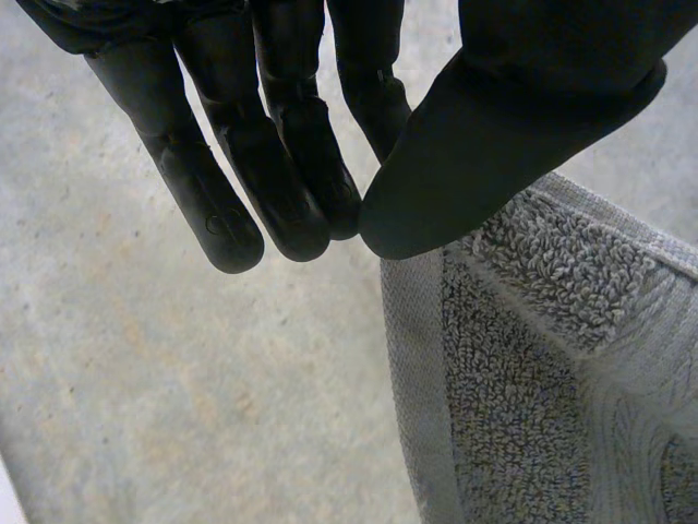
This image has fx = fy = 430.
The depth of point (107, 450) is 62.1 cm.
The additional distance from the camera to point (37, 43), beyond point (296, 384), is 11.4 cm.
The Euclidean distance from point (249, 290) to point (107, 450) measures 30.9 cm.
